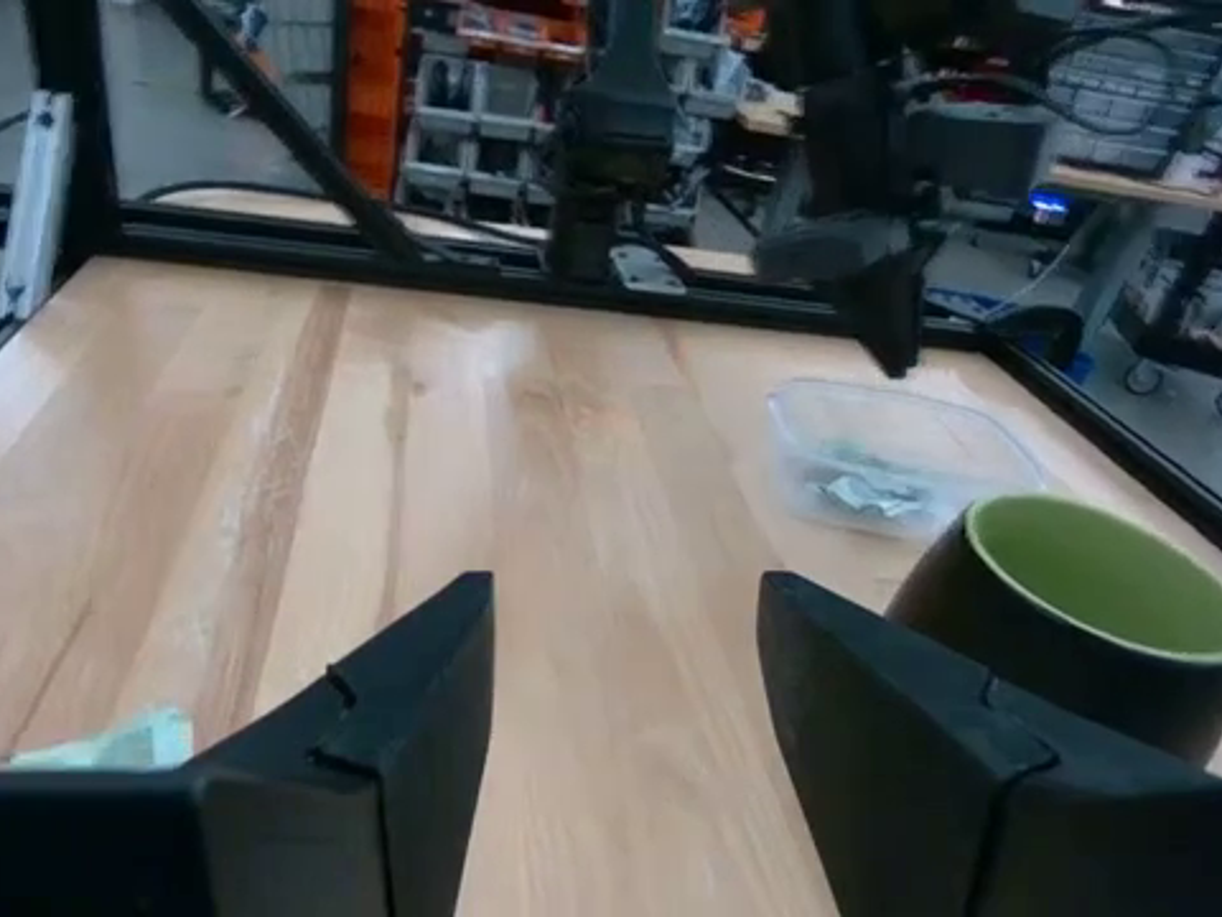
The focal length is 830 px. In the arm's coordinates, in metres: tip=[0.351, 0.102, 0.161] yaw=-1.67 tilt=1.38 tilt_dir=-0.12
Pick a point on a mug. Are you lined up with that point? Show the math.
Mug: pixel (1006, 602)
Spot straight below the gripper: below the image
Error right in the image ≈ 0.139 m
Error up in the image ≈ 0.105 m
Image right, in the arm's axes = (cos(yaw), sin(yaw)) = (cos(-1.67), sin(-1.67)) = (-0.099, -0.995)
Image up, in the arm's axes = (-sin(yaw), cos(yaw)) = (0.995, -0.099)
Move = error right · image right + error up · image up = 0.139 · (-0.099, -0.995) + 0.105 · (0.995, -0.099) = (0.091, -0.149) m
New position = tip + move = (0.351, 0.102) + (0.091, -0.149) = (0.442, -0.047) m
Length of the move = √(0.091² + (-0.149)²) = 0.175 m
Lined up (within 0.02 m)? 0.175 ≥ 0.02, so no
